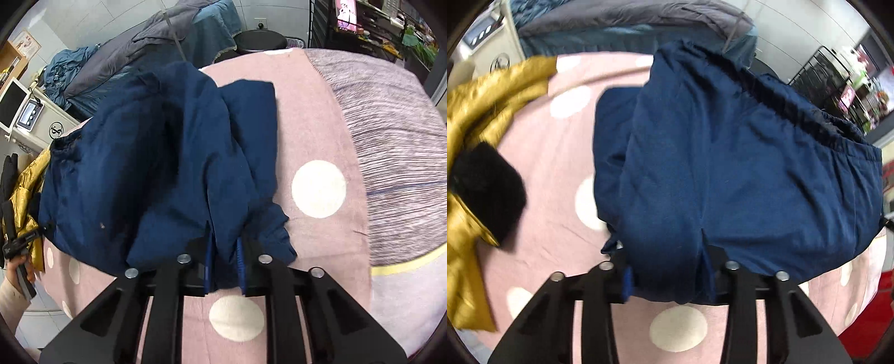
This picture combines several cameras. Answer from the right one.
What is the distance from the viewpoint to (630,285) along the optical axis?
0.07 metres

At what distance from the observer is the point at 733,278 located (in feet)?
0.21

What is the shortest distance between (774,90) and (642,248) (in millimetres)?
289

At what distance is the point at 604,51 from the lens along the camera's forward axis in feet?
2.17

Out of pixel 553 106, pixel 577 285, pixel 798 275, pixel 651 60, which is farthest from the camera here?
pixel 651 60

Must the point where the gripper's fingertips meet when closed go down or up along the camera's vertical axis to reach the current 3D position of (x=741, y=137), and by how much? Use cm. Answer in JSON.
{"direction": "up", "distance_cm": 9.9}

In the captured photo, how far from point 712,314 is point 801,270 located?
0.407 feet

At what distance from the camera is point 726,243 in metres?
0.15

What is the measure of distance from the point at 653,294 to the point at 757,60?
1.34 m

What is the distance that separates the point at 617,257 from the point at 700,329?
0.16 metres

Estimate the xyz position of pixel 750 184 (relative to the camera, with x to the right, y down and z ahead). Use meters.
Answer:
(0.089, -0.004, 0.175)

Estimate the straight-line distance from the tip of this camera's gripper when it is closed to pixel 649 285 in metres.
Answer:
0.05

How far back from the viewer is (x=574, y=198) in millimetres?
176

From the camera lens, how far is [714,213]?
157mm

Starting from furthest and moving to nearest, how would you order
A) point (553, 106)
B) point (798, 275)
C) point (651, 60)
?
point (651, 60) → point (553, 106) → point (798, 275)

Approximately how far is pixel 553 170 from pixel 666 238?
0.18 m

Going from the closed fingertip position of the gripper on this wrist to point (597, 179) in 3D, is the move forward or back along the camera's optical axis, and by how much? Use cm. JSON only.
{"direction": "forward", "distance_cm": 3.2}

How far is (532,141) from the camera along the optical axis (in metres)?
0.19

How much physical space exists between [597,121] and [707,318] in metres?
0.27

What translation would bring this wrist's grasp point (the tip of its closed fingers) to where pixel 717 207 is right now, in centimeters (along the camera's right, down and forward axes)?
(4.5, -1.6, 2.9)

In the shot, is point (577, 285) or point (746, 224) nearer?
point (577, 285)

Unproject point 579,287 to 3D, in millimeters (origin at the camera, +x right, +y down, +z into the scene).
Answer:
(-43, 47, 62)

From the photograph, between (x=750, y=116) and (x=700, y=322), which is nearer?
(x=700, y=322)

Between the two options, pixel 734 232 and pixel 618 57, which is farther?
pixel 618 57

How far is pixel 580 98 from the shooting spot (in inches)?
8.67

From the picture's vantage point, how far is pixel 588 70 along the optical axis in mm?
248

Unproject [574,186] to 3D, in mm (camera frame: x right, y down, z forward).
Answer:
(-115, -2, 180)
